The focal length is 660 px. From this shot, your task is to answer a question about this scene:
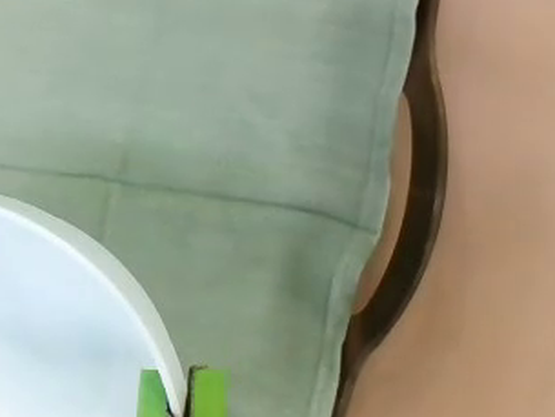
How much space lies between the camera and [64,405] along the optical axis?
15.4 cm

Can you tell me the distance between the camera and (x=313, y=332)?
9.83 inches

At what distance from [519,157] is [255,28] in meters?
0.11

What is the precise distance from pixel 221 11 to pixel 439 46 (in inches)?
3.26

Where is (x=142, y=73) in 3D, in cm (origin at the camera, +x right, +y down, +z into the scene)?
(-4.8, -5.0, 23.4)

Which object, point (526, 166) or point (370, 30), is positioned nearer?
point (370, 30)

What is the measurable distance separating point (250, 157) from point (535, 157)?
114 mm

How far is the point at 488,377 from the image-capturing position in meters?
0.27

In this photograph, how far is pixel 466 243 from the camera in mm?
256

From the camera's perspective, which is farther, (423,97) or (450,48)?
(450,48)

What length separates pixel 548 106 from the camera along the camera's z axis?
247 millimetres

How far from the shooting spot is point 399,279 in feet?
0.73

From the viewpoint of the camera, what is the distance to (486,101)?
24.6 centimetres

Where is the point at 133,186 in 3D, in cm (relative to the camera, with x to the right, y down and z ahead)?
(-5.3, -0.8, 24.3)

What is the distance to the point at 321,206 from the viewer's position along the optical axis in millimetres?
244

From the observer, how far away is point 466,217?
0.26 m

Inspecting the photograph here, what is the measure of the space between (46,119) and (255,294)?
0.342 ft

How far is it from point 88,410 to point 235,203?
110 mm

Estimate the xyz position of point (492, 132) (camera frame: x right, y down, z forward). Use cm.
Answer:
(8.4, -3.0, 24.8)

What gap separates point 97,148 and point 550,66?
0.18 meters
